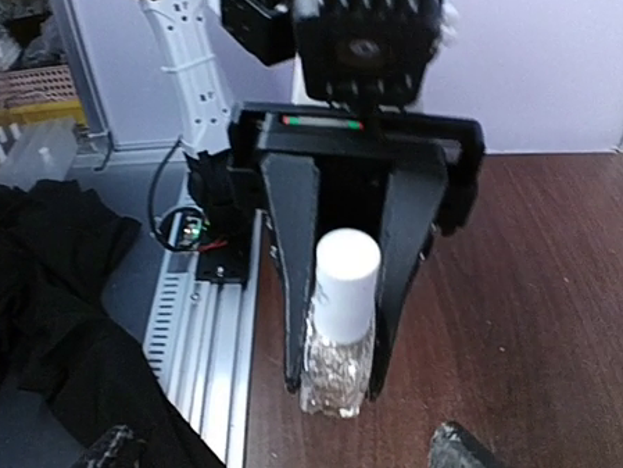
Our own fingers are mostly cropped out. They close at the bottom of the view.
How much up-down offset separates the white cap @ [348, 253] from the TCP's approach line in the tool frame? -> Approximately 1.1 in up.
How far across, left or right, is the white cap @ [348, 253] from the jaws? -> About 0.6 in right.
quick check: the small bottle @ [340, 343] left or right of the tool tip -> From what I can see, right.
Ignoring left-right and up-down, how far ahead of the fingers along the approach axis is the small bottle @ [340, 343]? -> Estimated 1.5 in.
